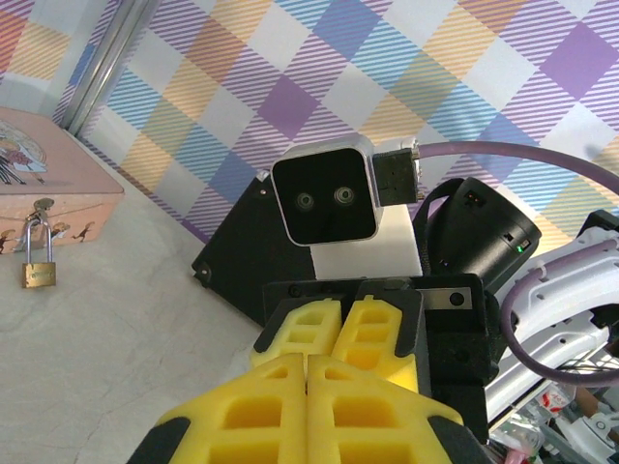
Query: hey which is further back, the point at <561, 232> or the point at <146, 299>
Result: the point at <561, 232>
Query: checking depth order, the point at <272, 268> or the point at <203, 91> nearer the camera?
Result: the point at <272, 268>
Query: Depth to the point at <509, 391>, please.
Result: 39.3 cm
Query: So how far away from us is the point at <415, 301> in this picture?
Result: 13.7 cm
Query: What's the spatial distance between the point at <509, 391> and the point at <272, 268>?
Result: 33.8 cm
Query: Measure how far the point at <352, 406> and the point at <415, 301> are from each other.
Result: 7.4 cm
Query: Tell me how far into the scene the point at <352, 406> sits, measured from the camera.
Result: 7.1 cm
